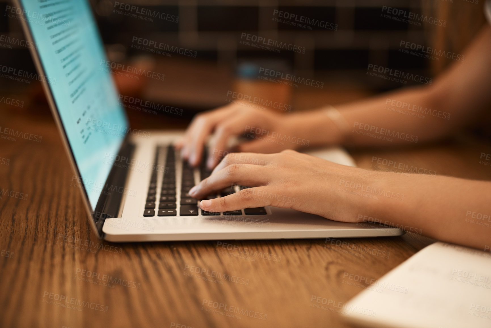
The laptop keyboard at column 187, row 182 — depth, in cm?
Approx. 50.1 centimetres.

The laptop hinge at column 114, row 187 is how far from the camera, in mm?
Approx. 469 millimetres.

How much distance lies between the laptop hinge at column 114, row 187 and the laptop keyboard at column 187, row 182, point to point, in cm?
Approx. 6.9 centimetres.

